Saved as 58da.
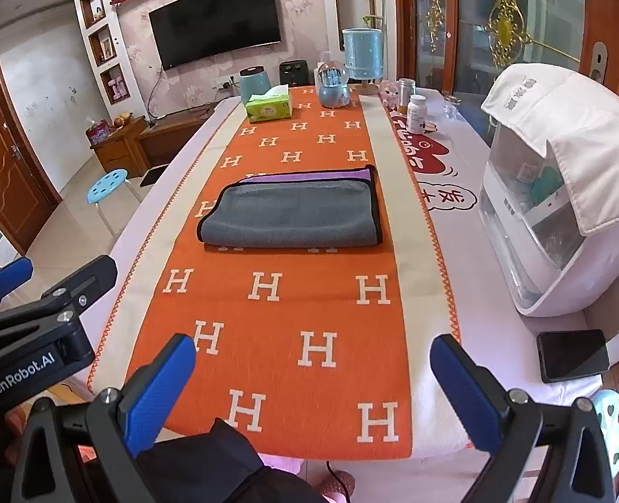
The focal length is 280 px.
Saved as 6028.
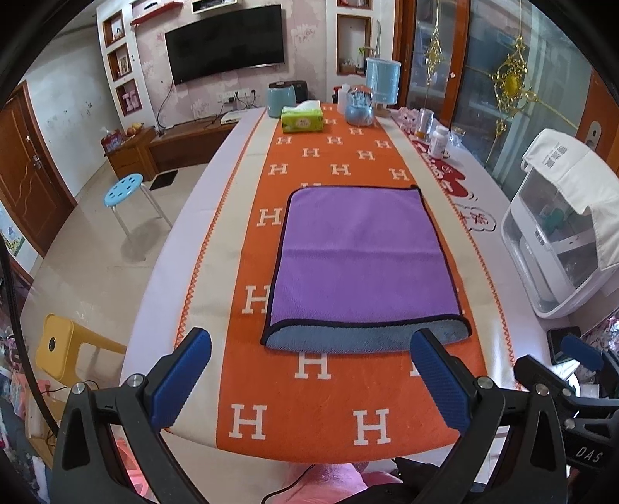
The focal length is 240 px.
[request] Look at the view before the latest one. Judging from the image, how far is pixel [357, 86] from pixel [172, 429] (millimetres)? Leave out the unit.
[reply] 1107
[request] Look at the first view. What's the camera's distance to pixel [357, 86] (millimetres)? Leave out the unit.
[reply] 905
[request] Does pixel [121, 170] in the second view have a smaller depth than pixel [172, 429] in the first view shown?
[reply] No
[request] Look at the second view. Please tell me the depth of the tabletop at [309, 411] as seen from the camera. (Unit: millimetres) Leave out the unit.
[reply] 248
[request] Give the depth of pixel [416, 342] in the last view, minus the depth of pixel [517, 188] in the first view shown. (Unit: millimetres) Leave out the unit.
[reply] -219
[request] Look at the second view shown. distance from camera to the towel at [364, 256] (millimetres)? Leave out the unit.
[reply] 382
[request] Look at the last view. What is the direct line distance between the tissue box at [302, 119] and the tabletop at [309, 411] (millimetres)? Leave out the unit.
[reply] 750
